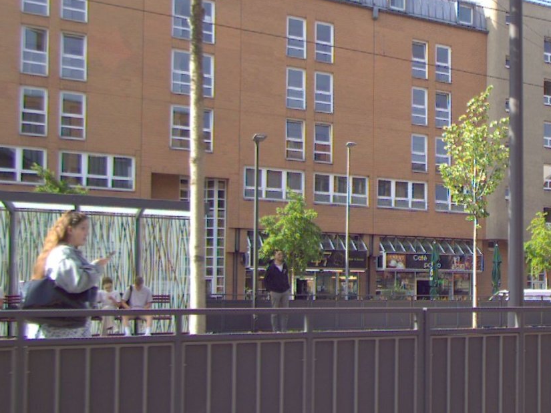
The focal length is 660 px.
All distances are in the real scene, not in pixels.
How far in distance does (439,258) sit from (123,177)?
59.2ft

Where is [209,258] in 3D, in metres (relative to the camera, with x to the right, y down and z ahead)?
(-3.61, 2.89, 38.85)

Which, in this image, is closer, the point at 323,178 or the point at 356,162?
the point at 356,162

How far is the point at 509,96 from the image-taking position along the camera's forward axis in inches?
171

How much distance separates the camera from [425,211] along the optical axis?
1541 inches

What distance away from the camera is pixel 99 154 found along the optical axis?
124ft

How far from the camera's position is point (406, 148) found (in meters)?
39.2

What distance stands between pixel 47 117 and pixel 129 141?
3.62 m

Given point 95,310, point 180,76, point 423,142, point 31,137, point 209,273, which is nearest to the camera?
point 95,310

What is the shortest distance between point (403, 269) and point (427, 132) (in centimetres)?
824

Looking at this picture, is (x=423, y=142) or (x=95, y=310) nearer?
(x=95, y=310)

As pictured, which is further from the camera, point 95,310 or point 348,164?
point 348,164

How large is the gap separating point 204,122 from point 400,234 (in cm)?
1376

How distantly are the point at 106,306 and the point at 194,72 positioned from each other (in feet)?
5.15

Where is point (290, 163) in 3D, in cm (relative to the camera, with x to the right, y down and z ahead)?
(93, -229, 3726)

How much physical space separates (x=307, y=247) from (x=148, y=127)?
36.6 ft

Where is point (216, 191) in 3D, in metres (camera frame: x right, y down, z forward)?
(-3.35, -0.83, 41.05)

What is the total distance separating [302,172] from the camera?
1472 inches

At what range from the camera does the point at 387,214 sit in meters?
38.5

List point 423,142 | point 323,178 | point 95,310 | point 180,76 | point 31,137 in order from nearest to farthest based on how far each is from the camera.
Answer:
point 95,310 → point 180,76 → point 31,137 → point 423,142 → point 323,178

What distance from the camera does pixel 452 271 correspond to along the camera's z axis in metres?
40.2

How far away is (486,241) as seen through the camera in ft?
135

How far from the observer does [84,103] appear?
114ft
